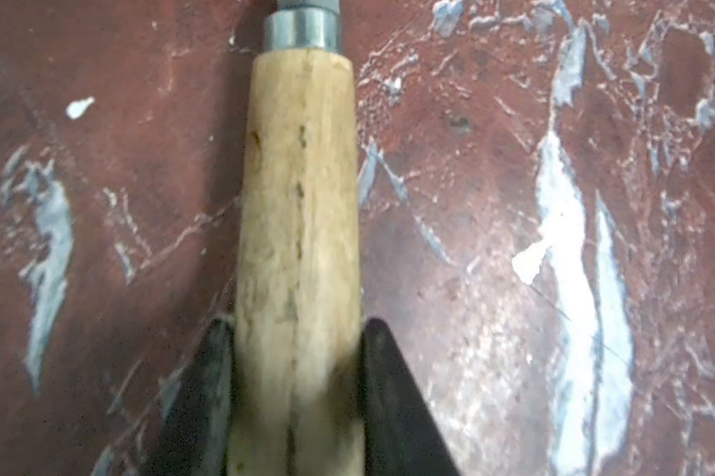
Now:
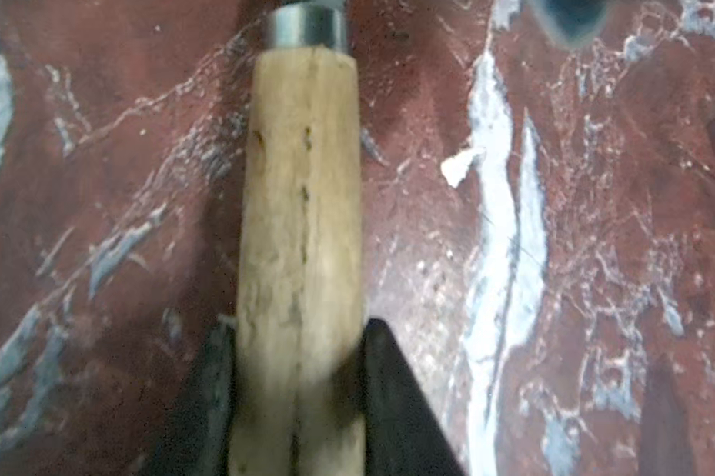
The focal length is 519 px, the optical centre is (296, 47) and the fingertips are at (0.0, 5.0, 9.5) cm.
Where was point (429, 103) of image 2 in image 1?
[495, 194]
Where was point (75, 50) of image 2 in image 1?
[130, 169]
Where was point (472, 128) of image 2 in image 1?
[542, 218]
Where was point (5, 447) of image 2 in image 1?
out of view
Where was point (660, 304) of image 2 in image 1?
out of view
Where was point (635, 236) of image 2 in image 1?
out of view
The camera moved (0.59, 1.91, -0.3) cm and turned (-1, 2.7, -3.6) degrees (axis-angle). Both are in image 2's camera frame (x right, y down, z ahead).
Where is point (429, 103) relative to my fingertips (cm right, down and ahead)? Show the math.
In image 1: (495, 194)
Lens distortion: small
With the camera's turn undone = (495, 194) rotated by (1, -2.7, 3.6) degrees = (457, 193)
Shift in y = 193 − 103 = 90 px
Pixels from centre = 193 − 47 = 146 px
Depth = (focal length × move down − pixels from centre × move ahead) ÷ shift = (519 × 1.91 − 146 × (-0.3)) ÷ 90 = (991.29 − (-43.8)) ÷ 90 = 1035.09 ÷ 90 = 11.5 cm
Right of the camera = (x − centre x) × depth ÷ focal length = (429 − 296) × 11.5 ÷ 519 = 2.9 cm
Down from the camera = (y − centre y) × depth ÷ focal length = (103 − 47) × 11.5 ÷ 519 = 1.2 cm
Offset = (right, down, depth) − fingertips = (2.9, 1.2, 11.5) − (0.0, 5.0, 9.5) = (2.9, -3.8, 2.0) cm
Would the fingertips close on that exact spot? no
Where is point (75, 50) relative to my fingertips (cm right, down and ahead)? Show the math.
In image 1: (130, 169)
Lens distortion: small
With the camera's turn undone = (130, 169) rotated by (1, -2.7, 3.6) degrees = (96, 150)
Shift in y = 150 − 50 = 100 px
Pixels from centre = 150 − 47 = 103 px
Depth = (focal length × move down − pixels from centre × move ahead) ÷ shift = (519 × 1.91 − 103 × (-0.3)) ÷ 100 = (991.29 − (-30.9)) ÷ 100 = 1022.19 ÷ 100 = 10.2 cm
Right of the camera = (x − centre x) × depth ÷ focal length = (75 − 296) × 10.2 ÷ 519 = -4.3 cm
Down from the camera = (y − centre y) × depth ÷ focal length = (50 − 47) × 10.2 ÷ 519 = 0.1 cm
Offset = (right, down, depth) − fingertips = (-4.3, 0.1, 10.2) − (0.0, 5.0, 9.5) = (-4.3, -4.9, 0.7) cm
Would the fingertips close on that exact spot? no
